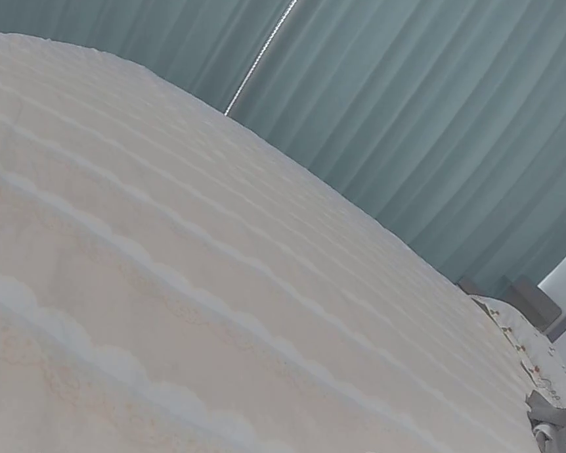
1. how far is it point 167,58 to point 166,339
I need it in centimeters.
151.2
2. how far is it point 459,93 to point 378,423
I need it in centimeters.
153.9
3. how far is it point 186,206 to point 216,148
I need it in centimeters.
31.2
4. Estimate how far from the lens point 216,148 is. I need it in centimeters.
58.6
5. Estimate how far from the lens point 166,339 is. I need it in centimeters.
15.2
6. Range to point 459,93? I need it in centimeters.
139.7
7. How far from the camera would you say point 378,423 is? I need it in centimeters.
20.8
